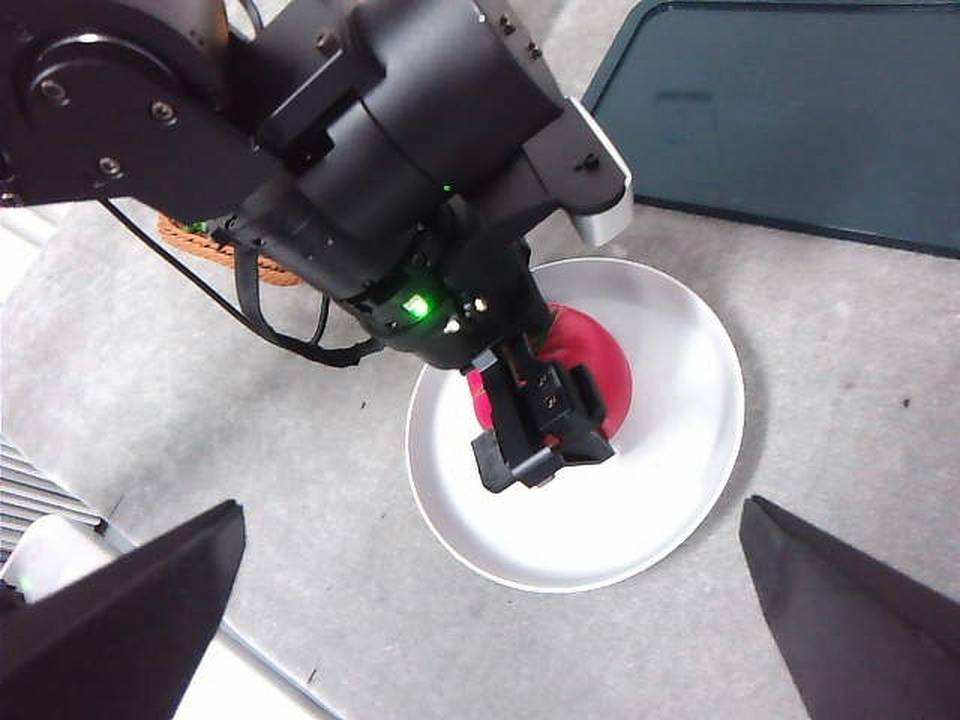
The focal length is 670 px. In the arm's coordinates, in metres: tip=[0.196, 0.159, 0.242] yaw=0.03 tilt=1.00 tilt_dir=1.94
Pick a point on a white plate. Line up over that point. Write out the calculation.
White plate: at (591, 528)
Spot straight below the gripper: (729, 666)
Offset right in the picture ≈ -0.053 m
Offset up in the picture ≈ 0.064 m
Picture right, in the arm's axes = (cos(yaw), sin(yaw)) = (cos(0.03), sin(0.03)) = (1.000, 0.030)
Picture up, in the arm's axes = (-sin(yaw), cos(yaw)) = (-0.030, 1.000)
Move = offset right × picture right + offset up × picture up = -0.053 × (1.000, 0.030) + 0.064 × (-0.030, 1.000) = (-0.055, 0.062) m
New position = tip + move = (0.196, 0.159) + (-0.055, 0.062) = (0.141, 0.221) m
Distance to move = √((-0.055)² + 0.062²) = 0.083 m
Lined up before the move (within 0.02 m)? 0.083 ≥ 0.02, so no
